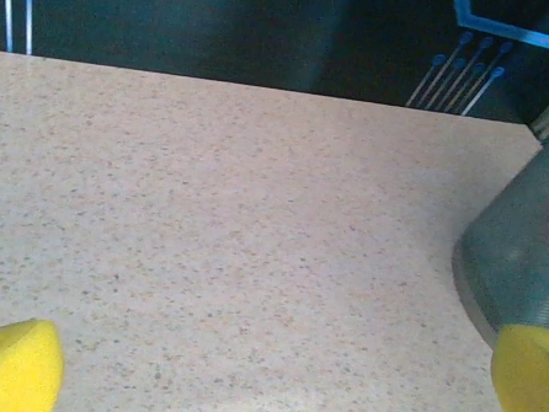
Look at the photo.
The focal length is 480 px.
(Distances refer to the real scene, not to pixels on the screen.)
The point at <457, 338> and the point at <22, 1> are 532 millimeters apart.
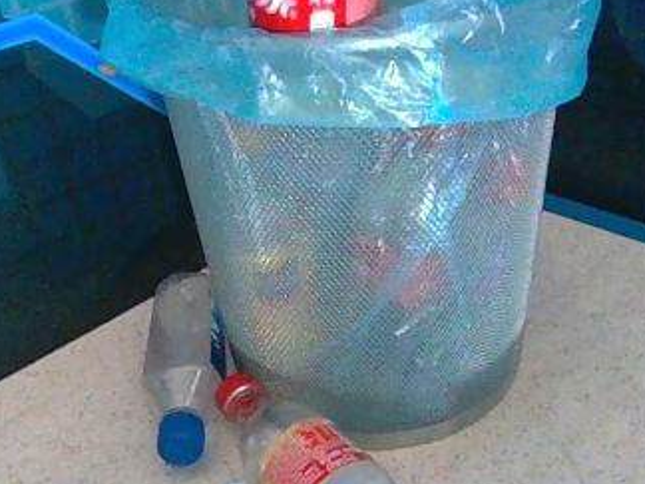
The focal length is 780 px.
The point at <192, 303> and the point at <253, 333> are 100 millimeters apart.
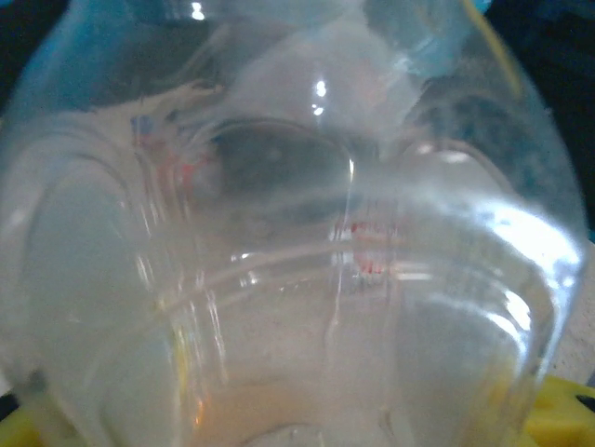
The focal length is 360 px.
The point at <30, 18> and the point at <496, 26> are 652 millimeters apart.
